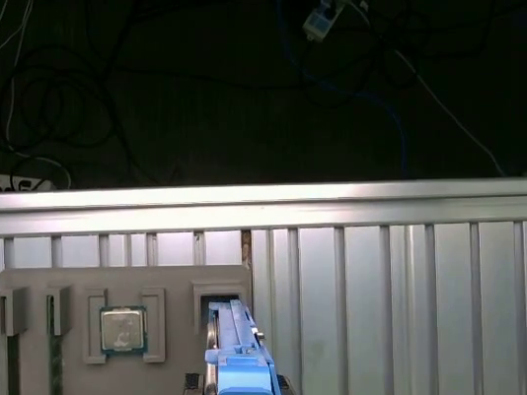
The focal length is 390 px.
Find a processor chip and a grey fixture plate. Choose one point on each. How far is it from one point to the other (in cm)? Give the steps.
Processor chip: pixel (123, 330), depth ≈ 30.7 cm
Grey fixture plate: pixel (74, 391), depth ≈ 31.7 cm
Gap across the image ≈ 6.8 cm
Depth gap = 31.7 − 30.7 = 1.0 cm
Total distance = √(gap across the image² + depth gap²) = √(6.8² + 1.0²) = 6.9 cm
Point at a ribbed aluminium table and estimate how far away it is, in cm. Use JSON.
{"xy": [389, 322], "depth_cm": 33.6}
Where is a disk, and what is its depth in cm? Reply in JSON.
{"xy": [236, 385], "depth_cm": 12.3}
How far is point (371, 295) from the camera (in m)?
0.34
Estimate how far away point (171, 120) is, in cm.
116.1
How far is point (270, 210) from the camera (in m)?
0.33
